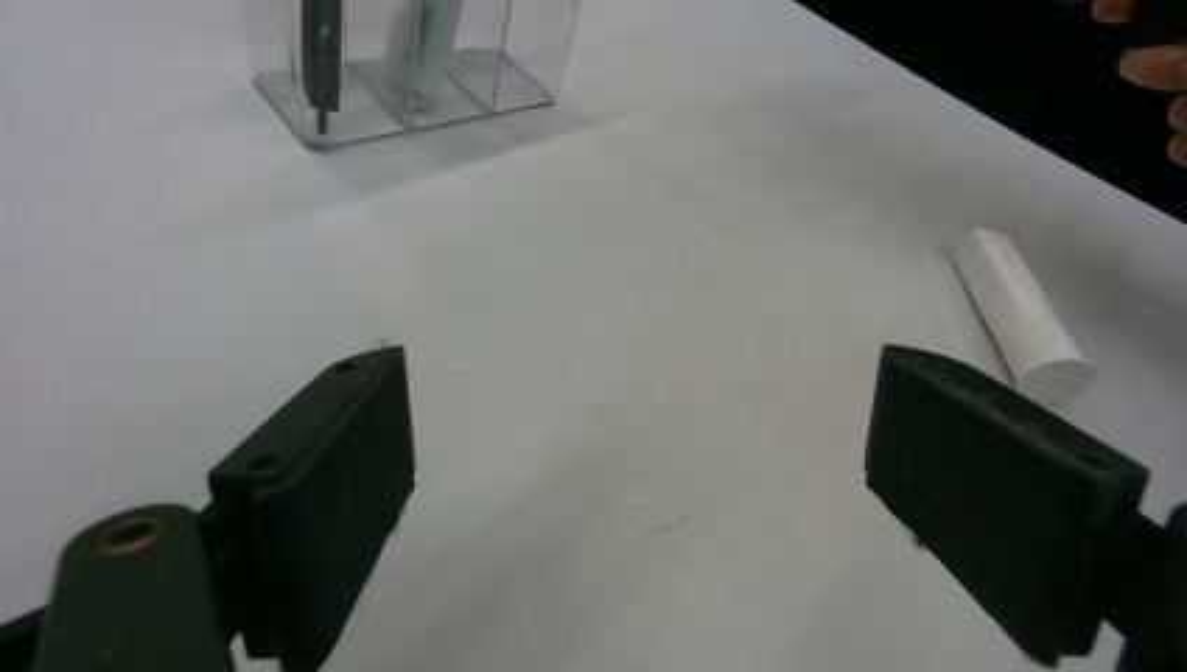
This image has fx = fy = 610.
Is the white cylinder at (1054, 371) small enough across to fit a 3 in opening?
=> Yes
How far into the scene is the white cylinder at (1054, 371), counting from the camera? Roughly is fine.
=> 24 cm
